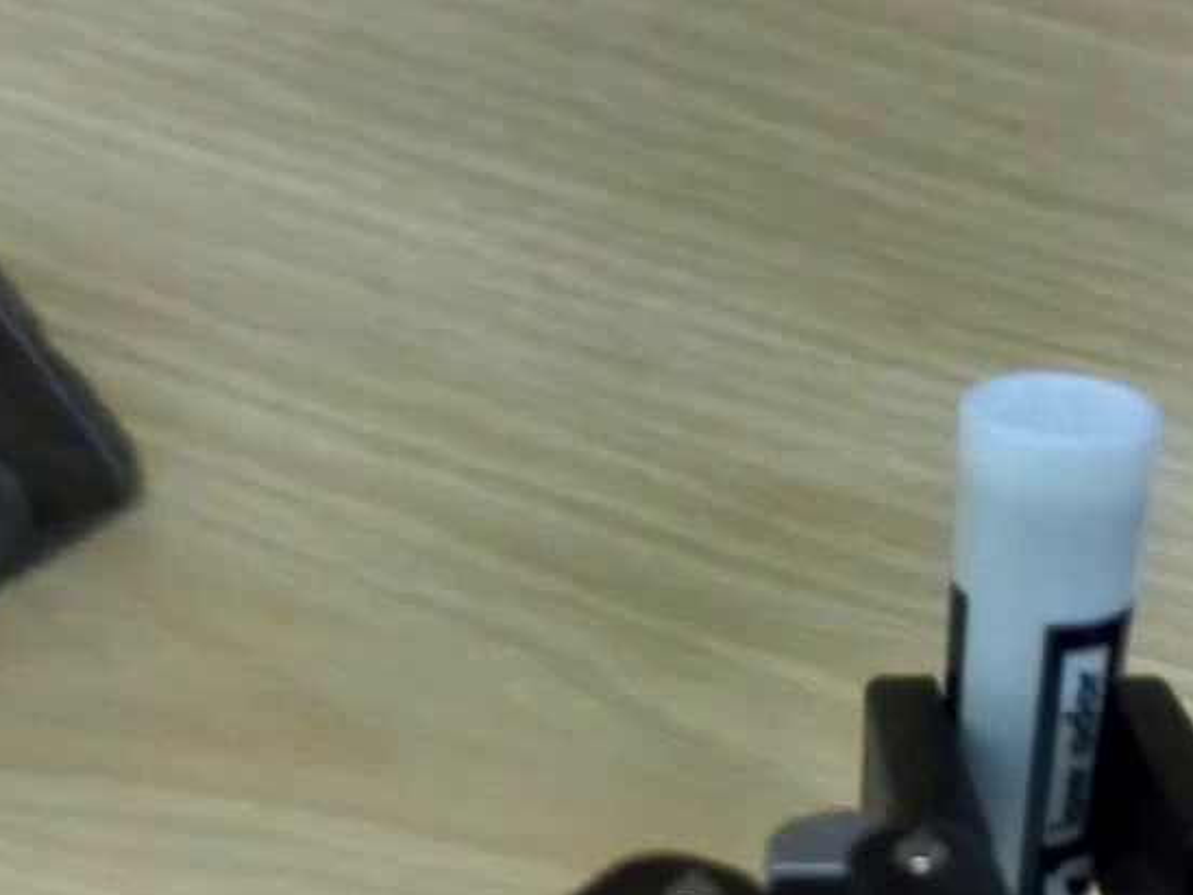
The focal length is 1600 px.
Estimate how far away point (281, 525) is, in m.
0.272
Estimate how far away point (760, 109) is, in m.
0.236
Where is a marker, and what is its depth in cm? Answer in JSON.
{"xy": [1054, 430], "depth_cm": 14.4}
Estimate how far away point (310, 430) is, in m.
0.264
